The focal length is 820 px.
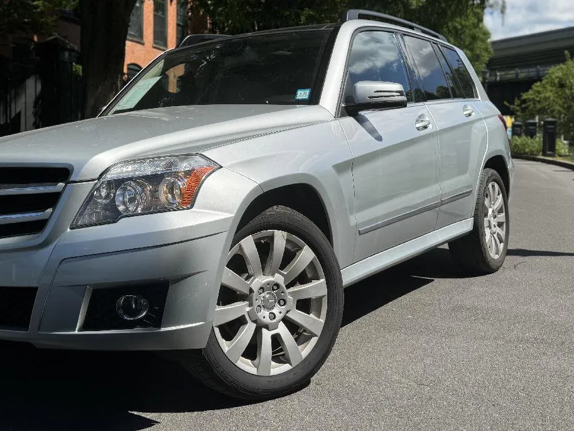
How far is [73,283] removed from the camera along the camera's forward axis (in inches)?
126

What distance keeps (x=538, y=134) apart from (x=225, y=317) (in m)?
35.9

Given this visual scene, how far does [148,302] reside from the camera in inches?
129

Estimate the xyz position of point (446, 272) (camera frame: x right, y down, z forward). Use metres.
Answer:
(1.26, 0.45, 6.71)

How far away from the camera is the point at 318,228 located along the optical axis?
4.11 metres

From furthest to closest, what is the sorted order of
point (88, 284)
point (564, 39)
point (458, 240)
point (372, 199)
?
point (564, 39)
point (458, 240)
point (372, 199)
point (88, 284)

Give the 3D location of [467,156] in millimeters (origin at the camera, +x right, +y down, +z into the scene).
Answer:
(1291, -432, 5998)

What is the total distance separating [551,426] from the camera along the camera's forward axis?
3.55 metres

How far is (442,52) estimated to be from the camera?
20.7 feet

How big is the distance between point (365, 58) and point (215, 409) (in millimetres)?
2351

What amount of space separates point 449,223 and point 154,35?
26268mm

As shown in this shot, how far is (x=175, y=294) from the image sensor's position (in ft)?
10.8

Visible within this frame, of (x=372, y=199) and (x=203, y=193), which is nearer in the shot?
(x=203, y=193)

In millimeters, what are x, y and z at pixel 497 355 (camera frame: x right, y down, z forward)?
(1100, 731, 4503)

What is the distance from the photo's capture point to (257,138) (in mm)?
3787

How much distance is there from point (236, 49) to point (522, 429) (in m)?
2.76

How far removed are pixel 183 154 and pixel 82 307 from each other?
0.77 meters

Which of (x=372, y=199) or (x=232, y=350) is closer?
(x=232, y=350)

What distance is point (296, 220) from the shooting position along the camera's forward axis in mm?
3811

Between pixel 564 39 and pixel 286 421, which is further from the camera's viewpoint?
pixel 564 39

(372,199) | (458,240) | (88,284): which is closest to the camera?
(88,284)

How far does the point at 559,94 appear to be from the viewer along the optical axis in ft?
114

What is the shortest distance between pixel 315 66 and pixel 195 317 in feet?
6.16
